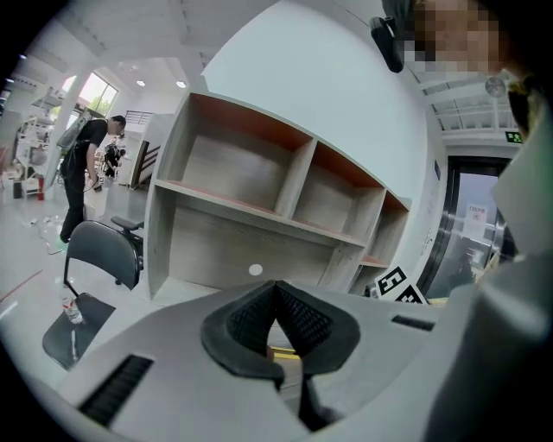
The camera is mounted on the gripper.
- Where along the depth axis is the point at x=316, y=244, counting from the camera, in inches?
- Roughly 19.5 inches
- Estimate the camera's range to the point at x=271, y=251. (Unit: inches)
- Roughly 18.0 inches
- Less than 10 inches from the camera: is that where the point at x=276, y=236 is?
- Nope
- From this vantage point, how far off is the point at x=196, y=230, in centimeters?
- Roughly 37.6 centimeters
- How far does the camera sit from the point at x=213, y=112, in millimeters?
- Roughly 259 millimeters
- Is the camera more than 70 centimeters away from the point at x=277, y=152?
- Nope
